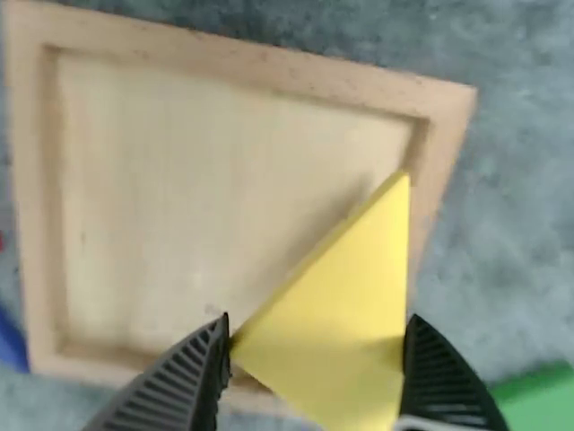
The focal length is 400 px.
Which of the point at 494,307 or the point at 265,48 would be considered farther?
the point at 494,307

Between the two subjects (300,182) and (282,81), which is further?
(300,182)

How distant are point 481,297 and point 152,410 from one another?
128 millimetres

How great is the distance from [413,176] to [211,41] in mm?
69

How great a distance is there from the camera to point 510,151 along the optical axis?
124 millimetres

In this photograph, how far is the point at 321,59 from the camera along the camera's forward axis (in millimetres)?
106

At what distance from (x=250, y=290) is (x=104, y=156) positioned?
2.77 inches

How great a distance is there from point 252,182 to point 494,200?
8.0 cm

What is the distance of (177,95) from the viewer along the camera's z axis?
0.117m

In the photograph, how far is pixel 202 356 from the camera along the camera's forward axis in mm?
89

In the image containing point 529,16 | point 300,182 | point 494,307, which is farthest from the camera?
point 494,307

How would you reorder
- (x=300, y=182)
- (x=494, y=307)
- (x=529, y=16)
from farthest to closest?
(x=494, y=307), (x=300, y=182), (x=529, y=16)

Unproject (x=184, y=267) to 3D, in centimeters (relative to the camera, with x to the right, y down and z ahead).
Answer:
(-3.8, 1.9, 15.3)

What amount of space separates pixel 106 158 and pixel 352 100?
0.259 feet

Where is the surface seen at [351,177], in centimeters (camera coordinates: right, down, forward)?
(2.1, -1.3, 12.7)

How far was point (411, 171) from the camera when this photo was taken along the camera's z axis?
122 mm

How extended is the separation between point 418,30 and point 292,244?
7.6 centimetres

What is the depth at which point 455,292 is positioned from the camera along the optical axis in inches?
6.10

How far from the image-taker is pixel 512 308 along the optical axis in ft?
0.515

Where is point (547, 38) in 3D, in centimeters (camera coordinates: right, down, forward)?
(6.8, -4.7, 10.5)

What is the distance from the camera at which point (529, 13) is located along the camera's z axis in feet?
0.334

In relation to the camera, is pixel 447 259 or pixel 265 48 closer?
pixel 265 48

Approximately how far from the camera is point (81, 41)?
4.23 inches
